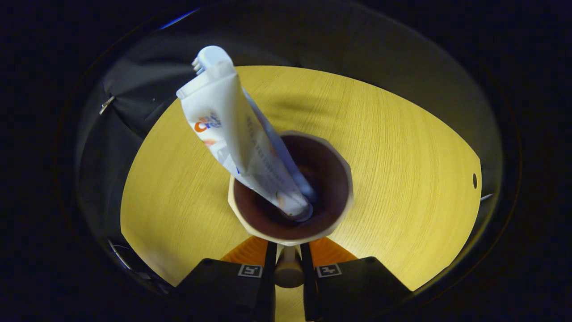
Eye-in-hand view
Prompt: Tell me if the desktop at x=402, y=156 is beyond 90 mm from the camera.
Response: Yes.

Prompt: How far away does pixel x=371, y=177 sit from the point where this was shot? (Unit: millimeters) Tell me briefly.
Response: Close to 178 mm.

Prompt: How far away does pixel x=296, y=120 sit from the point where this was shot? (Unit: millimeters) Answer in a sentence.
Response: It's about 222 mm away.

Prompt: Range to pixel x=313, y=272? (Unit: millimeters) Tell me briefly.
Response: 61 mm.

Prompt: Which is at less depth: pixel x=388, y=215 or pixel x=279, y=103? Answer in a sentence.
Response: That would be pixel x=388, y=215.

